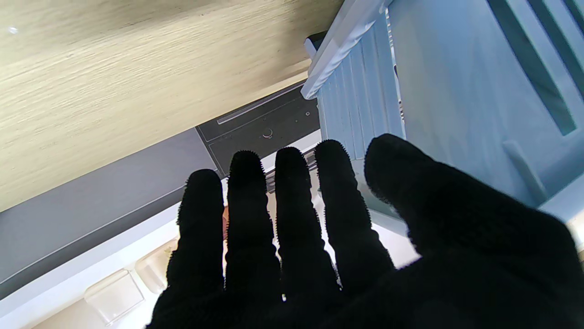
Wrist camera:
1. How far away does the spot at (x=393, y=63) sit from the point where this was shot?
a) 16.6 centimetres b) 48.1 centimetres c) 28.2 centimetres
a)
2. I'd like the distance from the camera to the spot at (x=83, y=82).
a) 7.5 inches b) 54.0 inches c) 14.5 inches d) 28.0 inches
a)
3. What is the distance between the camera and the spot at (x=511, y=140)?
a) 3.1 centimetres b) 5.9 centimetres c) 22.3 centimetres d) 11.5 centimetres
d)
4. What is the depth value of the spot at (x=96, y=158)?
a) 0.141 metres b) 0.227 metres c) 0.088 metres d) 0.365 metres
d)
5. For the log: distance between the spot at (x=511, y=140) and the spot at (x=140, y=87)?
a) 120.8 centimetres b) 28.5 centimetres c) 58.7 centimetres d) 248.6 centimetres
b)
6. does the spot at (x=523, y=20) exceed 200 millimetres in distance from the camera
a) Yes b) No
b)
